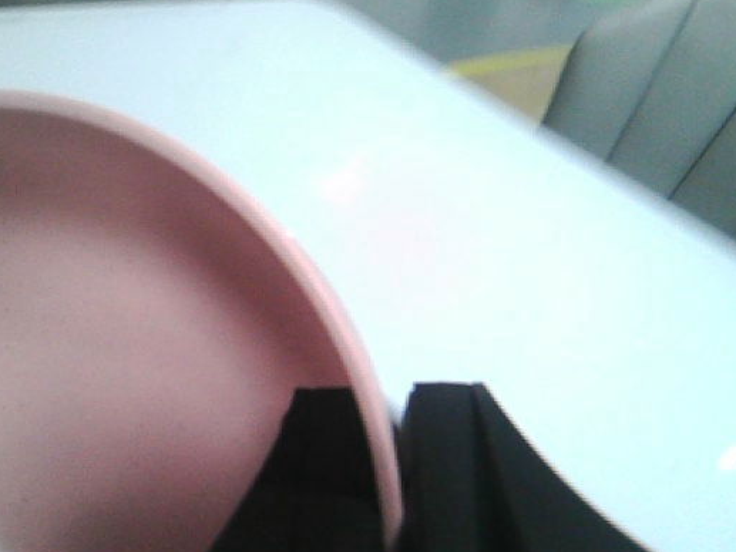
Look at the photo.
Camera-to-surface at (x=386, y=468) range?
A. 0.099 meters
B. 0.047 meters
A. 0.099 meters
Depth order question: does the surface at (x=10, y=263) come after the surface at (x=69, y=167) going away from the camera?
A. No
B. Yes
B. Yes
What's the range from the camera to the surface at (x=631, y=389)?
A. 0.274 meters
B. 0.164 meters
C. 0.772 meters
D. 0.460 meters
D. 0.460 meters
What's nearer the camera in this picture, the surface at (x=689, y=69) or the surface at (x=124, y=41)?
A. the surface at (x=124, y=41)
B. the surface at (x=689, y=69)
A. the surface at (x=124, y=41)
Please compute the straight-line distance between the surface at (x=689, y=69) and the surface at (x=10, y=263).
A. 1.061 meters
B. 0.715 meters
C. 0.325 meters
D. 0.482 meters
A. 1.061 meters
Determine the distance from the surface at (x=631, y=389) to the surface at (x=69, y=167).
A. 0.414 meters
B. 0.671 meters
A. 0.414 meters
